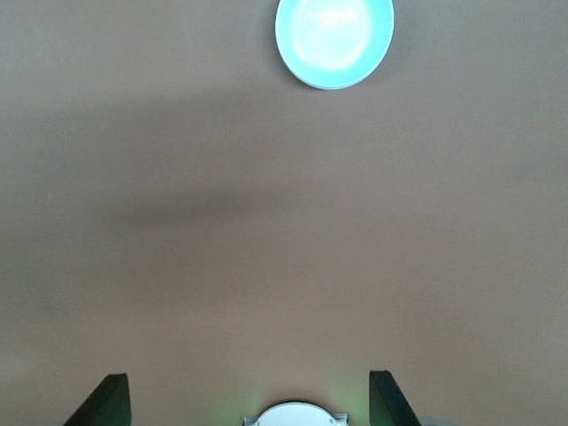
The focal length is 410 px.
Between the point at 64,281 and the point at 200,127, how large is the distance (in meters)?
0.313

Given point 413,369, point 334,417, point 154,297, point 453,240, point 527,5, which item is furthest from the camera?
point 334,417

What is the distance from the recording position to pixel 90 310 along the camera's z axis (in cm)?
60.2

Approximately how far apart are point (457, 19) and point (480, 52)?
4.6cm

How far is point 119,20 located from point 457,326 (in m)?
0.608

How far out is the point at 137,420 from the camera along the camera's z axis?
693 millimetres

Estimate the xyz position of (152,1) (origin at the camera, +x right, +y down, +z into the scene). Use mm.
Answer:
(-142, -229, 445)

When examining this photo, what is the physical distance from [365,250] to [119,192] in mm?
339

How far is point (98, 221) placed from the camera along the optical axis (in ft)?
1.790

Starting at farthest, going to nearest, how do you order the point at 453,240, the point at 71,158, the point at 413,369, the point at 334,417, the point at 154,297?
1. the point at 334,417
2. the point at 413,369
3. the point at 154,297
4. the point at 453,240
5. the point at 71,158

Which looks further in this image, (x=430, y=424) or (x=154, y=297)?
(x=430, y=424)

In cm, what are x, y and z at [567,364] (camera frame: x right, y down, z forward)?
(44.9, 24.0, 63.5)

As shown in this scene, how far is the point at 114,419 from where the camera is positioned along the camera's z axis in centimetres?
13.2

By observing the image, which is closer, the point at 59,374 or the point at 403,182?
the point at 403,182

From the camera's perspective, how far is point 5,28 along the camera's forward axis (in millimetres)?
455

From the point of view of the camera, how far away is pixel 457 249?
55.8 cm

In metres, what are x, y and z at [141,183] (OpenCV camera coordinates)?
(-0.185, -0.039, 0.524)

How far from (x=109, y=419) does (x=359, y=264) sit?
1.544ft

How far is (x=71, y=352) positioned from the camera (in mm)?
634

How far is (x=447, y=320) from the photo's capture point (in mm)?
604

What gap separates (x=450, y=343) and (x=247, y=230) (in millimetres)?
363

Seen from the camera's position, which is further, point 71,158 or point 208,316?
point 208,316

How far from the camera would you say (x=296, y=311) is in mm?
600
